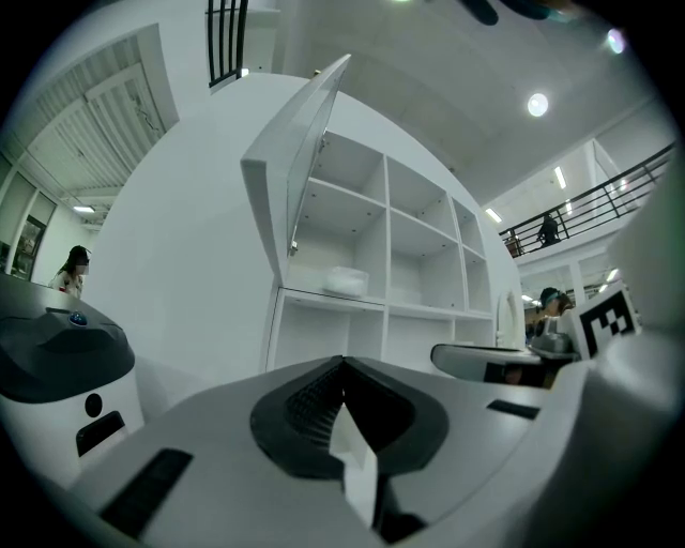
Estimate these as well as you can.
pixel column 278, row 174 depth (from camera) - 9.1 centimetres.
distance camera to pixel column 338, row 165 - 67.9 centimetres.
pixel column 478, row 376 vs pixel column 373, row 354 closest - Pixel column 478, row 376.
